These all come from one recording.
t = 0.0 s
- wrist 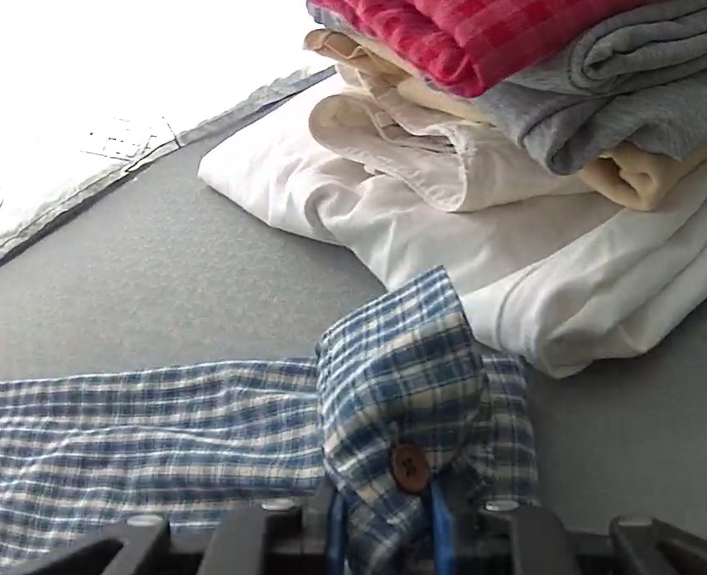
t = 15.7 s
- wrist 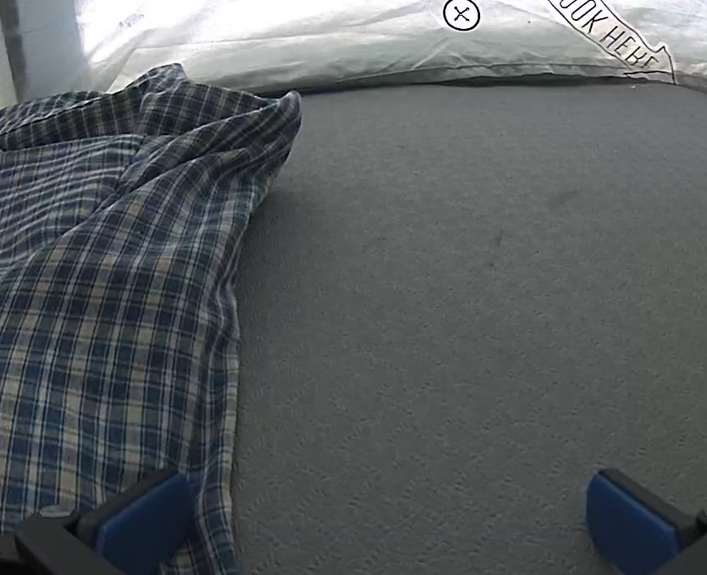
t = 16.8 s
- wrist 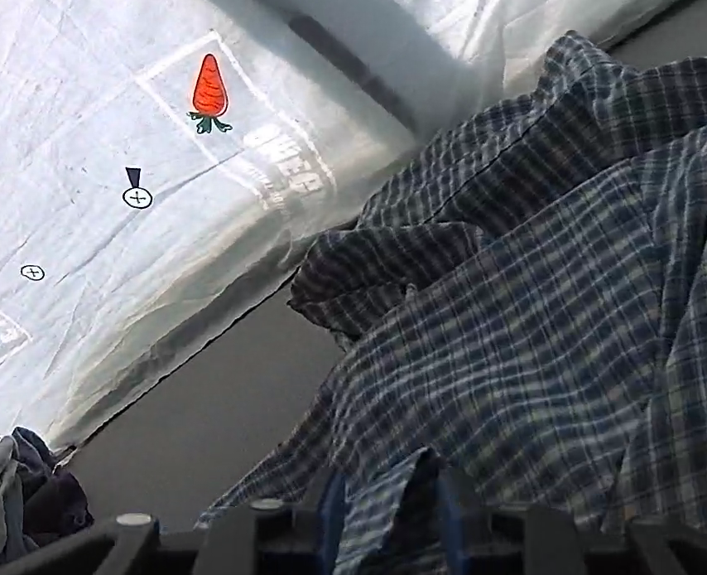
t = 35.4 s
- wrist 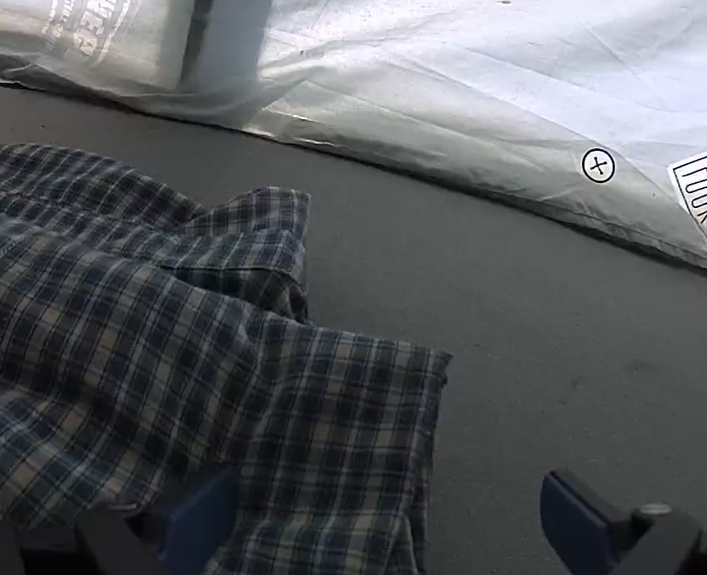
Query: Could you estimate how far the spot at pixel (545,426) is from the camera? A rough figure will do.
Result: About 24 cm.
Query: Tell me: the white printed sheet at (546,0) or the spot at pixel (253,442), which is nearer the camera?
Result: The spot at pixel (253,442).
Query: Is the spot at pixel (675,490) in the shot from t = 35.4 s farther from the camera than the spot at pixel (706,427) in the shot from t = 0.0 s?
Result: Yes.
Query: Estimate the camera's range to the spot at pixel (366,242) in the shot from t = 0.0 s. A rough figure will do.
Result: About 30 cm.
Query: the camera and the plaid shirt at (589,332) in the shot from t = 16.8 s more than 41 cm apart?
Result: No.
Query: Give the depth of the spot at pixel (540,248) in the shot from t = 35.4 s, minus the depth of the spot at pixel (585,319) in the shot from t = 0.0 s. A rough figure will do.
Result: 20 cm.
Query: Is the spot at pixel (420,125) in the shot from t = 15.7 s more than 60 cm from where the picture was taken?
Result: No.
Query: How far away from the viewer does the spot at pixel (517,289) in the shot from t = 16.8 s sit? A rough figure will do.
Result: About 25 cm.
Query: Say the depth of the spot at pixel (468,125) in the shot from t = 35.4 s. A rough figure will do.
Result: About 47 cm.
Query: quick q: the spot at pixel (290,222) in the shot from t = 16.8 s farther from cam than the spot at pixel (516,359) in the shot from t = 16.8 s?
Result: Yes.
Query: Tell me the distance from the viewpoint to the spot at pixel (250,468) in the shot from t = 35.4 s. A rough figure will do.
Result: About 16 cm.
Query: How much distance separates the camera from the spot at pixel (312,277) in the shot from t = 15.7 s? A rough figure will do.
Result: About 24 cm.
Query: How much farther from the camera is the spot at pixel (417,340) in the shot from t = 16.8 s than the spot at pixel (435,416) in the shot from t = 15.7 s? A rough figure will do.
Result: 10 cm.
